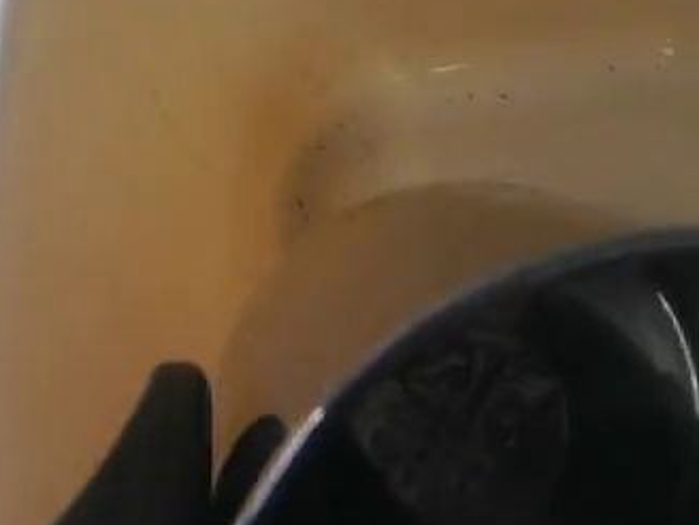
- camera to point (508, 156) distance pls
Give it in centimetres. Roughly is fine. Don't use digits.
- Twenty-nine centimetres
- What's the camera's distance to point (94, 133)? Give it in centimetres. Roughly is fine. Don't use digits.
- Twenty centimetres
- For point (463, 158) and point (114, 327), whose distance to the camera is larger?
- Point (463, 158)
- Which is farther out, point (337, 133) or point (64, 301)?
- Point (337, 133)
